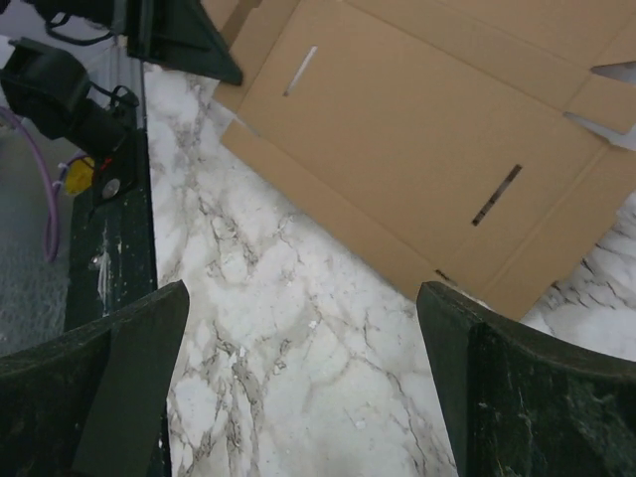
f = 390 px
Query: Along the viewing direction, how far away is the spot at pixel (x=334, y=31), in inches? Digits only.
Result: 12.7
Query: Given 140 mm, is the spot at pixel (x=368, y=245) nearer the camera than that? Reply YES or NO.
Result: NO
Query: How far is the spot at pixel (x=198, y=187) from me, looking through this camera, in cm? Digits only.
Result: 44.5
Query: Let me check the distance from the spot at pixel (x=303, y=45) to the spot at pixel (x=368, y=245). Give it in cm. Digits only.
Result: 18.3
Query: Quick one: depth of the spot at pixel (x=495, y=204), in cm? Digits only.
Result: 25.8
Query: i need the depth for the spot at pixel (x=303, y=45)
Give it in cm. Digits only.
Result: 33.5
